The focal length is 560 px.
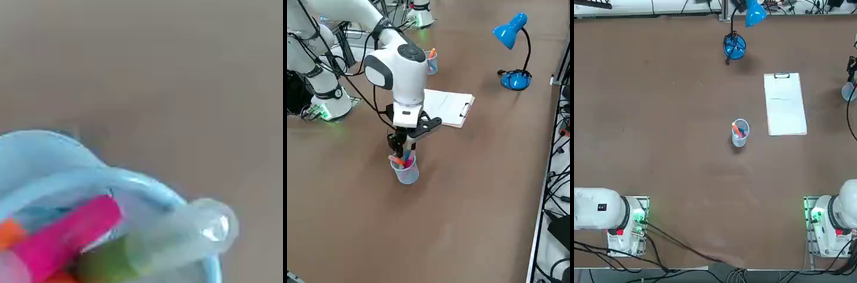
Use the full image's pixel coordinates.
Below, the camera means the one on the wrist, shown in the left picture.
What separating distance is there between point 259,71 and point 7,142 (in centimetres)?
12.4

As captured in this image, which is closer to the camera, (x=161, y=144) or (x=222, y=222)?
(x=222, y=222)

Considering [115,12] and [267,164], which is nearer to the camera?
[115,12]

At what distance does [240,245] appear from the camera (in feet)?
0.975

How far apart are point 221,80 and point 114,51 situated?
5.5 cm

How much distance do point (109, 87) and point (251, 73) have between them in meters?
0.070

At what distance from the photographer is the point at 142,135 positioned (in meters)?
0.266

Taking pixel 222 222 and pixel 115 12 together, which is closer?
pixel 222 222

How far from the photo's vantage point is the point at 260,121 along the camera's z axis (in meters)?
0.287

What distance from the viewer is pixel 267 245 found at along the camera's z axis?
303mm

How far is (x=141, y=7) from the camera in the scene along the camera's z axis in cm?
25.5

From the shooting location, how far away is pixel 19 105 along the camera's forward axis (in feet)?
0.796

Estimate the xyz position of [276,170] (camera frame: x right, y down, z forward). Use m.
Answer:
(0.066, 0.015, 0.296)

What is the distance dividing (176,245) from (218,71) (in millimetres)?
131

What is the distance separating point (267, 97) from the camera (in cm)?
28.6

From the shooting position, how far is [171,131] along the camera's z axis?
0.890ft

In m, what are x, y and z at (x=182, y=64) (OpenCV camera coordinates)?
(0.017, -0.035, 0.267)
